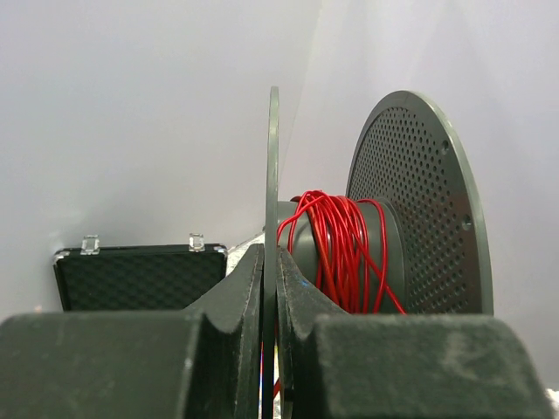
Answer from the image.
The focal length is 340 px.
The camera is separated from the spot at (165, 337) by 3.5 cm.
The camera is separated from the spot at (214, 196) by 83.8 cm.
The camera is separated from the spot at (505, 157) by 64.1 cm.
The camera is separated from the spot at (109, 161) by 57.9 cm.
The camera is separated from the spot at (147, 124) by 59.8 cm.
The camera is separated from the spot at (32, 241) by 54.6 cm.
